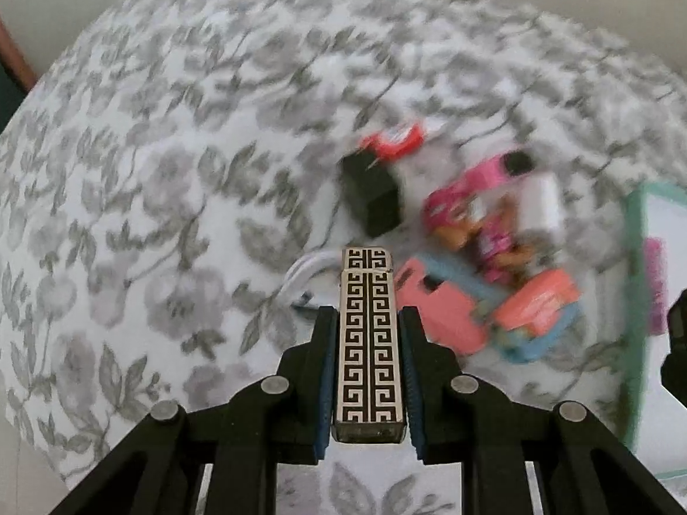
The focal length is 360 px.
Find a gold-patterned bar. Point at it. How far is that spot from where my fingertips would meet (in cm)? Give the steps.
Where the fingertips would meet: pixel (363, 319), depth ≈ 13.1 cm
Gold-patterned bar: pixel (370, 403), depth ≈ 8.1 cm
Forward = object depth - fingertip depth = 8.1 - 13.1 = -5.0 cm
Right of the fingertips ≈ 0.2 cm
Down from the fingertips ≈ 0.8 cm
Straight-line distance = sqrt(forward^2 + right^2 + down^2) = sqrt((-5.0)^2 + 0.2^2 + 0.8^2) = 5.1 cm
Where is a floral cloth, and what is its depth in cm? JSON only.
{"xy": [138, 213], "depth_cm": 28.1}
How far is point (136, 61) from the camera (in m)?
0.392
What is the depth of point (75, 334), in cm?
23.2
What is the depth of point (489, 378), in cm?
21.1
